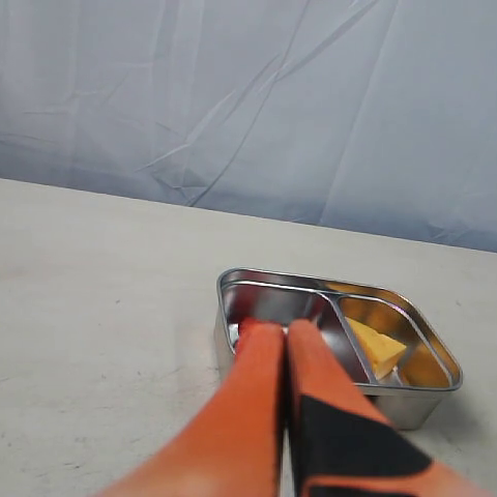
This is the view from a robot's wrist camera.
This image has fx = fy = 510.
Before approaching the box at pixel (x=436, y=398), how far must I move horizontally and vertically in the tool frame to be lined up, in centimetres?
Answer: The alignment correction needed for the box at pixel (x=436, y=398) in the tool frame is 13.3 cm right and 22.1 cm down.
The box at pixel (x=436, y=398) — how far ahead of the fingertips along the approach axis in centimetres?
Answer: Roughly 25.8 cm ahead of the tips.
